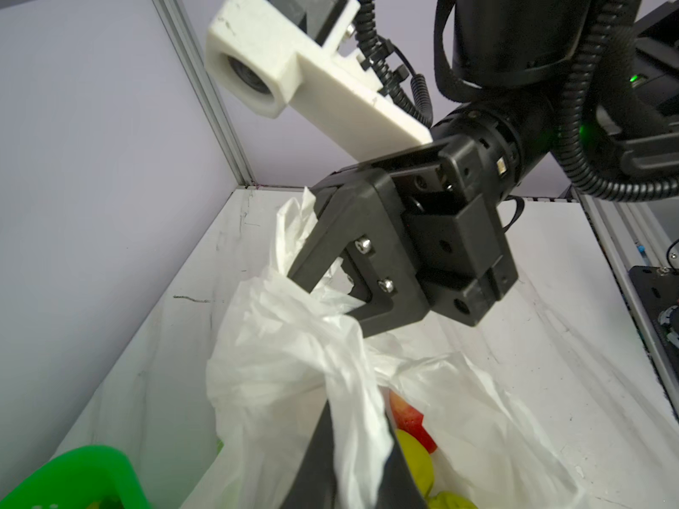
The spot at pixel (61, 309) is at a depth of 392 millimeters.
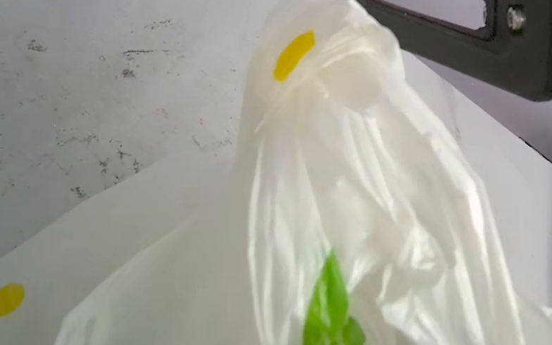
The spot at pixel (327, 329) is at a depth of 91 millimeters.
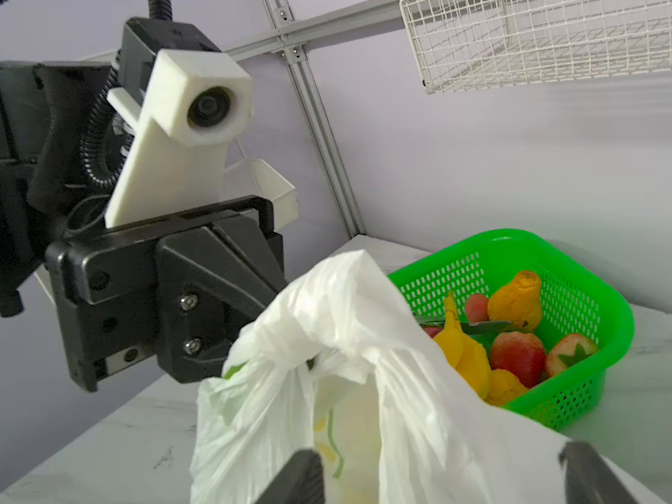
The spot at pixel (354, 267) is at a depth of 128 millimeters.
